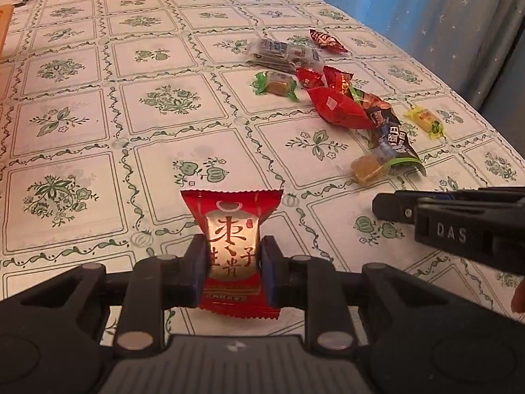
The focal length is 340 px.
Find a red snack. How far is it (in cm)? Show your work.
Location: (230, 218)
Edges: (231, 192), (231, 316)
Apparent span = 316 - 192 = 124 px
Actual span ≈ 5.9 cm
Distance = focal length × actual span / apparent span = 340 × 5.9 / 124 = 16.2 cm
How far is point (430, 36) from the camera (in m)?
1.00
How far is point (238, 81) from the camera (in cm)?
33.3
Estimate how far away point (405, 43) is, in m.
1.06
